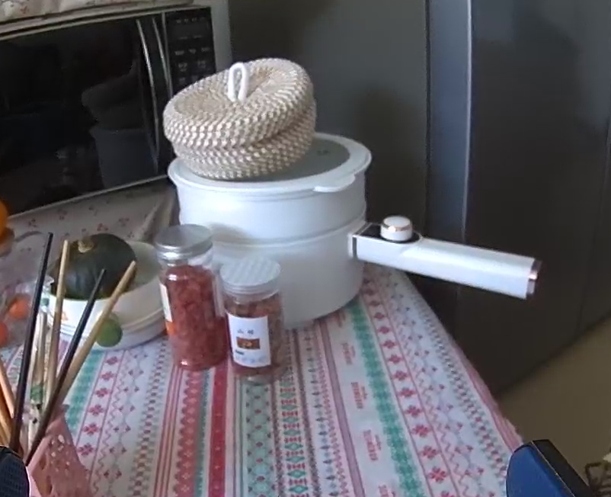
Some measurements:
Pixel (172, 35) and the white pot at pixel (276, 235) are 14.2 in apart.
In this photo, of the white pot at pixel (276, 235) and pixel (90, 466), the more distant one is the white pot at pixel (276, 235).
The depth of pixel (172, 35) is 29.2 in.
Of the two, pixel (227, 450) and pixel (147, 383), the farther is pixel (147, 383).
The z-distance from the camera to pixel (532, 67) is 28.6 in.
